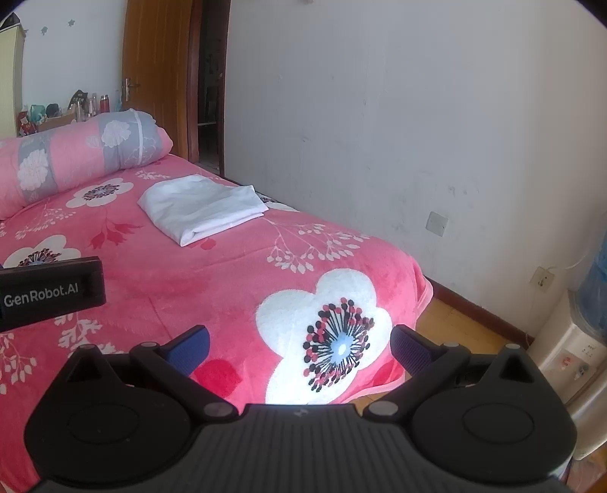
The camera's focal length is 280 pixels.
larger camera distance the surface at column 283, row 327 or the surface at column 66, row 225	the surface at column 66, row 225
the surface at column 461, row 354 distance from viewpoint	3 inches
farther object (the surface at column 125, row 91 | the surface at column 423, row 355)	the surface at column 125, row 91
the surface at column 125, row 91 distance from the surface at column 66, row 225	73 inches
the surface at column 362, row 140 / the surface at column 145, row 81 distance	76 inches
the surface at column 362, row 140 depth (from camera)	48 inches
